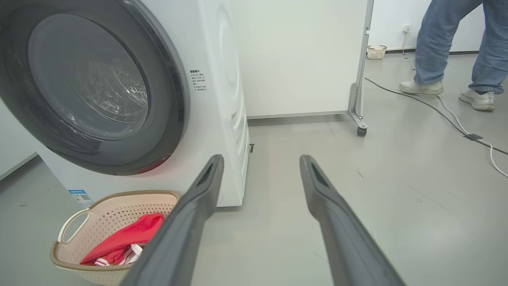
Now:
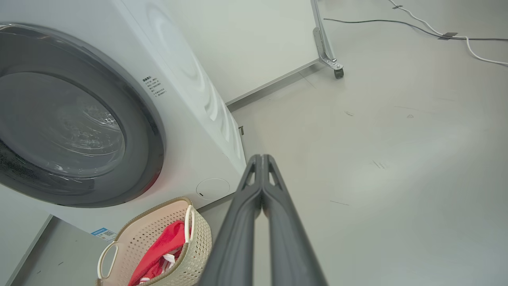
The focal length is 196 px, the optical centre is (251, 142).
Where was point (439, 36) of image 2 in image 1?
[465, 135]
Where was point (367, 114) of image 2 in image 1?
[377, 182]
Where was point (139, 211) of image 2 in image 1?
[126, 188]
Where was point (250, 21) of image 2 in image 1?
[298, 54]
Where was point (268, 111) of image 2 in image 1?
[282, 139]
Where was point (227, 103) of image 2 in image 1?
[248, 117]
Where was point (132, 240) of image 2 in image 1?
[106, 214]
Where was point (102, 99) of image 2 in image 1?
[145, 73]
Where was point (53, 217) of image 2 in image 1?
[36, 156]
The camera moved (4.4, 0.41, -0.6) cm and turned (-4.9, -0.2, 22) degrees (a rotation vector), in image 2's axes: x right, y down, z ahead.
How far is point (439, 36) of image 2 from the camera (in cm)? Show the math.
In image 1: (465, 135)
Lens distortion: too large to triangulate
Estimated depth ~ 78.9 cm
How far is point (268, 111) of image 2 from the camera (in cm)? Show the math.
In image 1: (282, 139)
Lens distortion: small
Without the rotation = (282, 139) rotated by (4.9, 0.2, -22) degrees = (276, 111)
Parallax in x = 276 - 268 = 8 px, too small to triangulate
Estimated depth ~ 95.4 cm
